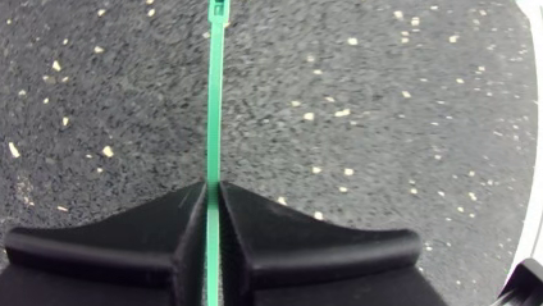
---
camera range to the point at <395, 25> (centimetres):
18.5
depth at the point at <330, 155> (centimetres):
17.1
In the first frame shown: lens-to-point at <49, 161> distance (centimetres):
12.4
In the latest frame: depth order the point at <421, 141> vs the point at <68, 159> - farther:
point at <421, 141>
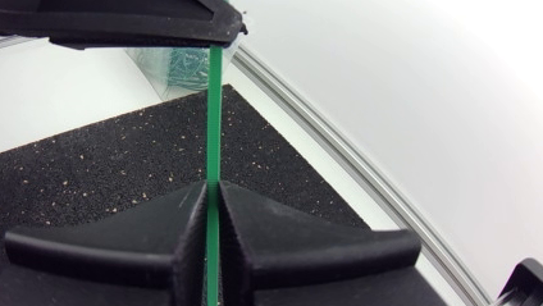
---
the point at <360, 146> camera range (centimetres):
62.4
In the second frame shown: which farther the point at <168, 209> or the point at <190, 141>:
point at <190, 141>
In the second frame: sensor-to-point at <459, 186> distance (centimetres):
49.9
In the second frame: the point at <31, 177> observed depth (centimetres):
31.4
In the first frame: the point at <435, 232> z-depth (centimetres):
20.7
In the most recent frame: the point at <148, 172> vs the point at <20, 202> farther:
point at <148, 172>
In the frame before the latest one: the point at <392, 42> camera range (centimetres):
18.4
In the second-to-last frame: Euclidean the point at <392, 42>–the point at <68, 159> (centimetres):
21.8
